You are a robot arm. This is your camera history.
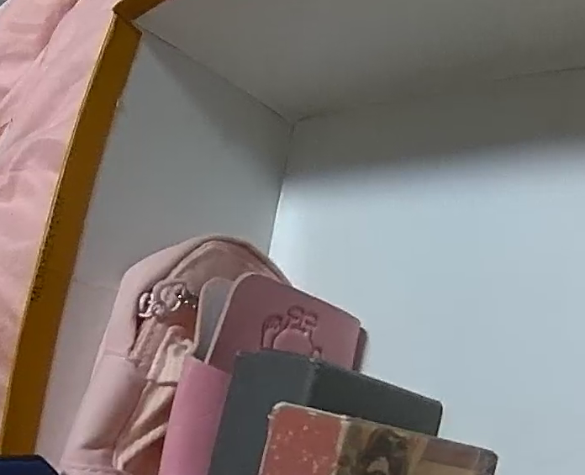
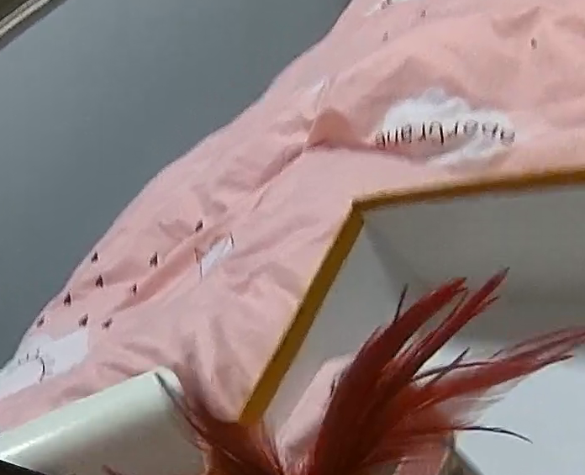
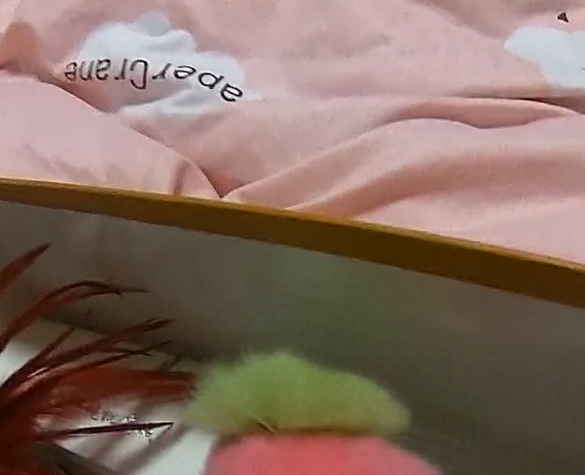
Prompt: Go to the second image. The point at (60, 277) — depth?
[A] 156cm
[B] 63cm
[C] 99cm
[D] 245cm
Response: A

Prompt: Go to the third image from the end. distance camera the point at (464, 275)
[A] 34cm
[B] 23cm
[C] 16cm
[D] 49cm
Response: B

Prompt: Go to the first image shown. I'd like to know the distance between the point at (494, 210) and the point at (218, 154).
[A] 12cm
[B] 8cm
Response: A

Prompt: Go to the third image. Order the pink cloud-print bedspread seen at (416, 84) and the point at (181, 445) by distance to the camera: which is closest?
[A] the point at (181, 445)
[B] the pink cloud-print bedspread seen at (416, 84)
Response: A

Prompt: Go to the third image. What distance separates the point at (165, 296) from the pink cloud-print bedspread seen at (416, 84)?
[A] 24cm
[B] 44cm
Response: A

